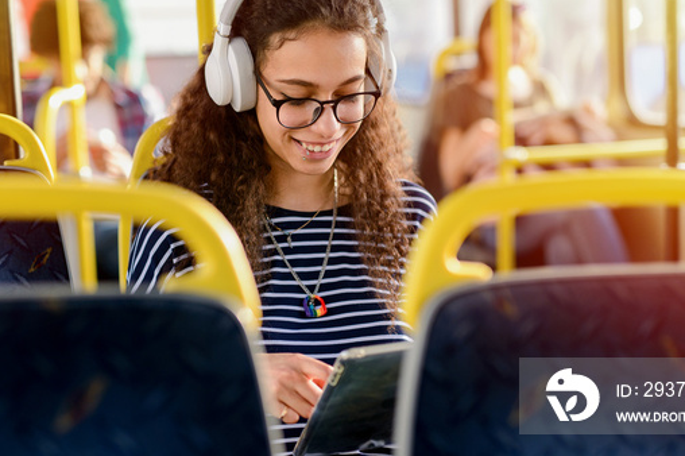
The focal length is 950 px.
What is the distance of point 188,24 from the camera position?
6768 millimetres

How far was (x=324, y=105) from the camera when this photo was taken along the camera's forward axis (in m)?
1.44

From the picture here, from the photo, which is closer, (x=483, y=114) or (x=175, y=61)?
(x=483, y=114)

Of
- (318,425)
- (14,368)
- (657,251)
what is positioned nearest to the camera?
(14,368)

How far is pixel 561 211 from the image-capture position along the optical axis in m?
4.17

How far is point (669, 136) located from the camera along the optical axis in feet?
9.05

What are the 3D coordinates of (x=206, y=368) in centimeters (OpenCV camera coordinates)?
(-11, 11, 75)

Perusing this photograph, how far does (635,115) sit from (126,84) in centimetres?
238

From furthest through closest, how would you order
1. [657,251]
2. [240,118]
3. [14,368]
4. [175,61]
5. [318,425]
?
[175,61] > [657,251] > [240,118] > [318,425] > [14,368]

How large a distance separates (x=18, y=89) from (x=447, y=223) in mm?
1675

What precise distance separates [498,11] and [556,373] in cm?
277

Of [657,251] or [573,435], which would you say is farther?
[657,251]

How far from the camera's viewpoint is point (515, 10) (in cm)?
460

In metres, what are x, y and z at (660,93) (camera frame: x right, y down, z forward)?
(1.45, -0.61, 4.38)

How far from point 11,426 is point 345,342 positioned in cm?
75

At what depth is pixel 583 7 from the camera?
4901 mm

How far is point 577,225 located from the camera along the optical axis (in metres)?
4.12

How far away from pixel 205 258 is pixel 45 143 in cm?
176

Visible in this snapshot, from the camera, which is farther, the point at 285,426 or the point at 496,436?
the point at 285,426

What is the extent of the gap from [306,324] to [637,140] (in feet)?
11.1

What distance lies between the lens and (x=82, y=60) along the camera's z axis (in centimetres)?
407

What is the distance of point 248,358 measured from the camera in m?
0.75

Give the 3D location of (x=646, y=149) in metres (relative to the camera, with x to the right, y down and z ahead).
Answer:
(1.23, -0.32, 3.88)
